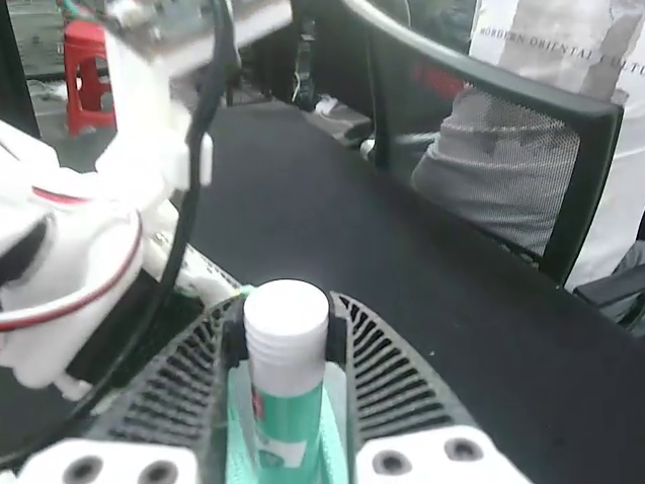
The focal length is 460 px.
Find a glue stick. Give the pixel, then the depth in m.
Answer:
(285,405), 0.131 m

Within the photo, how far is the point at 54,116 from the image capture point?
1.636 meters

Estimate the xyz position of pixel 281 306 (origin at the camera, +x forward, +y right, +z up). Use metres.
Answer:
(0.120, -0.011, -0.017)

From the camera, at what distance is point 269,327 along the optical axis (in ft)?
0.373

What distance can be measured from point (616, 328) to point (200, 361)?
489 mm

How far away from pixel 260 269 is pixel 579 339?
1.027ft

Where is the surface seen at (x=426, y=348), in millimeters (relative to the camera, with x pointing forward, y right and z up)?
(408, 92, -94)

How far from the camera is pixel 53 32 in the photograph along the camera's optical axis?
6.412 feet

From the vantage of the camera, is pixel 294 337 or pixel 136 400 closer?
pixel 136 400

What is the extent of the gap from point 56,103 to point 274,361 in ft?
6.394

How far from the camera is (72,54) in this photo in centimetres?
142.1

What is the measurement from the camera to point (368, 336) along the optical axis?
0.108 m

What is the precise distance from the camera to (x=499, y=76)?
0.472 metres

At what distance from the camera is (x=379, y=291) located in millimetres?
450

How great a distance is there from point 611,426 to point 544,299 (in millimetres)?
137

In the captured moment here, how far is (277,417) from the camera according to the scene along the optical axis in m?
0.135

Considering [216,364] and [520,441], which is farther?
[520,441]

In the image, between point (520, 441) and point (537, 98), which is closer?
point (520, 441)
